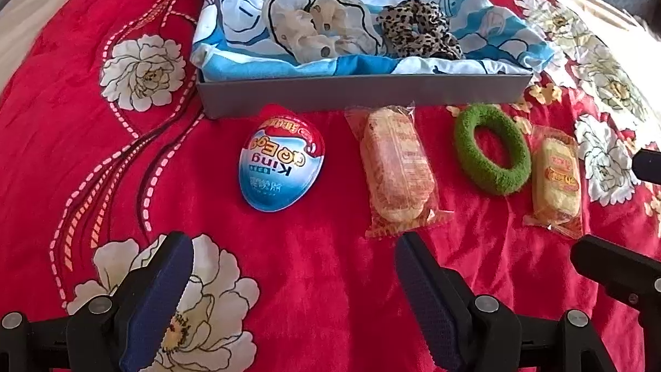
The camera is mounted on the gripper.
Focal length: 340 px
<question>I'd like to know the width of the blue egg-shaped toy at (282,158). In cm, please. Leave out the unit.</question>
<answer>5.0</answer>
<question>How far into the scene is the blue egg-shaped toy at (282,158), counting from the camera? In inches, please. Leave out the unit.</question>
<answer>8.1</answer>
